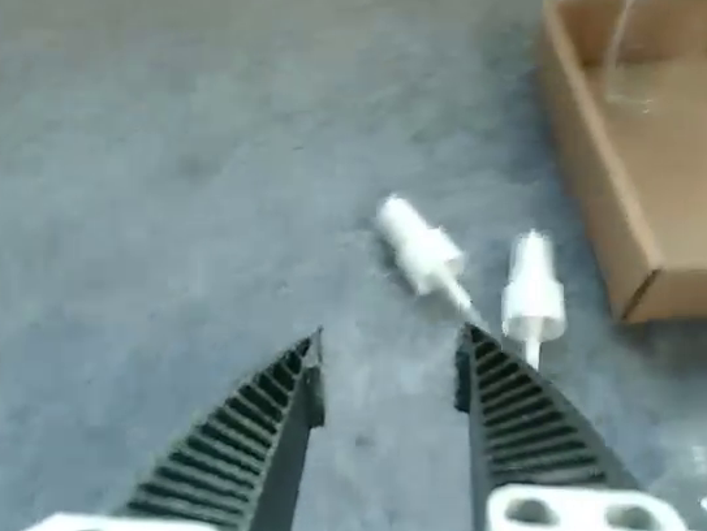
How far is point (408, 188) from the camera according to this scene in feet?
0.90

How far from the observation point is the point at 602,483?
0.09 m

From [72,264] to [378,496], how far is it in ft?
0.55

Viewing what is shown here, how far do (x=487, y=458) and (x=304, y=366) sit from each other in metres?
0.04

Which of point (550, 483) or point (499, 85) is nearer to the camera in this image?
point (550, 483)

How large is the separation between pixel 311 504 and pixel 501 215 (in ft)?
0.47

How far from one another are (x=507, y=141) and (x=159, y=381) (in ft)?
0.62

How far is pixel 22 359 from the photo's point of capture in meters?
0.24

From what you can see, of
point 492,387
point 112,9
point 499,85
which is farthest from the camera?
point 112,9

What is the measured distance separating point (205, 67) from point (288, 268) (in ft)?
0.47

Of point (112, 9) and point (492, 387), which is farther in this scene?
point (112, 9)

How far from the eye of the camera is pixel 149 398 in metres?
0.23

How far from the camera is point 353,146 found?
28.9 cm

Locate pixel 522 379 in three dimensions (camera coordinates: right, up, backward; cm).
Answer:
(3.1, -2.1, -10.9)

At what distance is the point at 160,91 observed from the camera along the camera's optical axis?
1.047ft

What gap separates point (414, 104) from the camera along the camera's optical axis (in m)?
0.30

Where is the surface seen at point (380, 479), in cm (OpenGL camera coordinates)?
(1.0, -7.6, -21.0)

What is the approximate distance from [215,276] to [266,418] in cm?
16.0

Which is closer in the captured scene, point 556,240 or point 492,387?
point 492,387

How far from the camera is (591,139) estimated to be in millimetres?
232

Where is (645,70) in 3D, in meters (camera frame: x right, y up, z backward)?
(0.146, 0.097, -0.294)

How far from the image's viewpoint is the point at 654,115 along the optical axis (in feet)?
0.92

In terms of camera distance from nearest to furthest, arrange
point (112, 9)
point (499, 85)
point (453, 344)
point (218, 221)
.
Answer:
point (453, 344)
point (218, 221)
point (499, 85)
point (112, 9)
